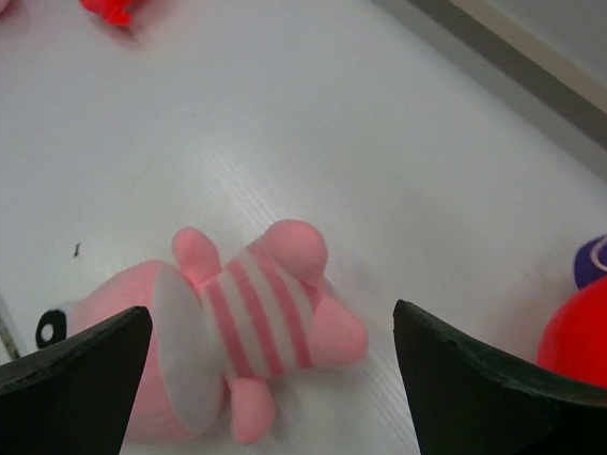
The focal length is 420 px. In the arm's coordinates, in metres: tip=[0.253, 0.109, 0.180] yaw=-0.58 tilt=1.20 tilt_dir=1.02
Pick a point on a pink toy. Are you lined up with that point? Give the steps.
Pink toy: pixel (230, 331)
Going straight down, the gripper lands at: (291, 348)
Offset right in the image ≈ -0.033 m
Offset up in the image ≈ 0.009 m
Image right, in the arm's axes = (cos(yaw), sin(yaw)) = (cos(-0.58), sin(-0.58)) = (0.836, -0.548)
Image up, in the arm's axes = (-sin(yaw), cos(yaw)) = (0.548, 0.836)
Move = offset right × image right + offset up × image up = -0.033 × (0.836, -0.548) + 0.009 × (0.548, 0.836) = (-0.023, 0.026) m
Target = tip + move = (0.253, 0.109) + (-0.023, 0.026) = (0.230, 0.135) m
Length of the move = √((-0.023)² + 0.026²) = 0.035 m
Lined up (within 0.02 m)? 0.035 ≥ 0.02, so no
